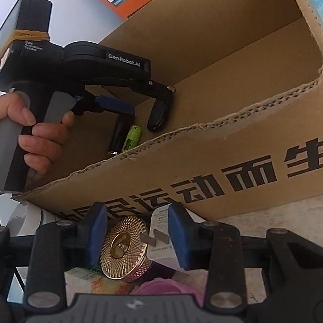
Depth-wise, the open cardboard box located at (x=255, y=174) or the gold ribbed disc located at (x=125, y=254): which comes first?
Comparing how far the open cardboard box located at (x=255, y=174) and the gold ribbed disc located at (x=125, y=254) are from the camera, the nearer is the open cardboard box.

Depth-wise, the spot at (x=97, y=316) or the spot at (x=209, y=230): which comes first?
Comparing how far the spot at (x=97, y=316) and the spot at (x=209, y=230) are from the camera, the nearer is the spot at (x=97, y=316).

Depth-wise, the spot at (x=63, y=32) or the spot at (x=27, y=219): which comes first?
Comparing how far the spot at (x=63, y=32) and the spot at (x=27, y=219) are from the camera, the nearer is the spot at (x=27, y=219).

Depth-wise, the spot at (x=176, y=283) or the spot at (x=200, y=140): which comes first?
Comparing how far the spot at (x=176, y=283) and the spot at (x=200, y=140) are from the camera, the nearer is the spot at (x=200, y=140).

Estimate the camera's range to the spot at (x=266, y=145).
From the viewpoint of this photo, the spot at (x=266, y=145) is 15.3 centimeters away.

